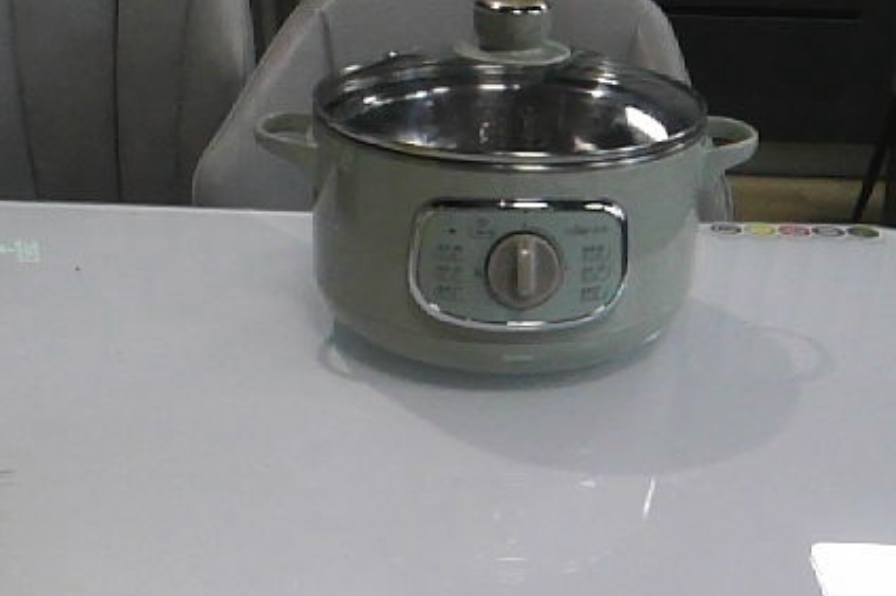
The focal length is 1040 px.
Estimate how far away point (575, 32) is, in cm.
95.0
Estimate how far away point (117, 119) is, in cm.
143.6
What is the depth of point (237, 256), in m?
0.78
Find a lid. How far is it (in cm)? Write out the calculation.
Pixel: (518, 108)
Endpoints: (315, 98), (704, 111)
Apparent span = √((704 − 315)² + (111 − 98)²) = 389 px
Real span ≈ 23.0 cm
Depth = focal length × real span / apparent span = 1040 × 23.0 / 389 = 61.5 cm
